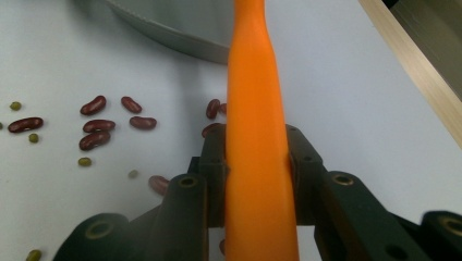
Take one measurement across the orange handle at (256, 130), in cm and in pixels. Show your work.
True span ≈ 2.1 cm
Edges: (227, 130), (284, 130)
Apparent span = 284 − 227 = 57 px
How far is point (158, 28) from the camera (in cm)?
15.6
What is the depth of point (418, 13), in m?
1.11
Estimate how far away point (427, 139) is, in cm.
20.5
